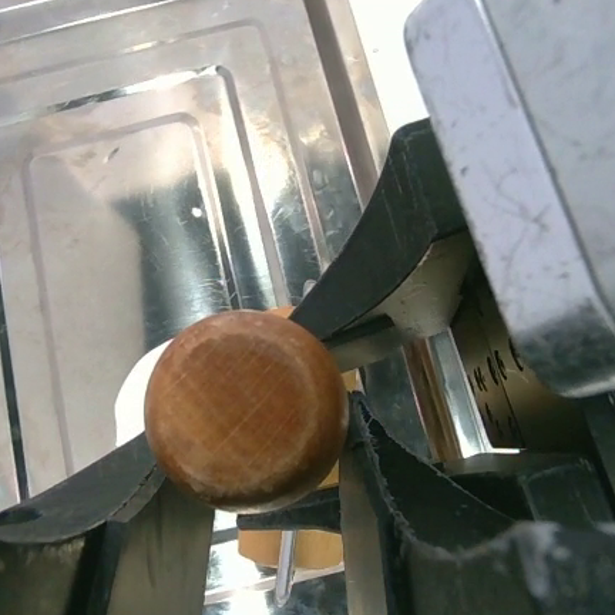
The span of the wooden rolling pin seen at (248, 390) from edge to edge is 2.9 centimetres.
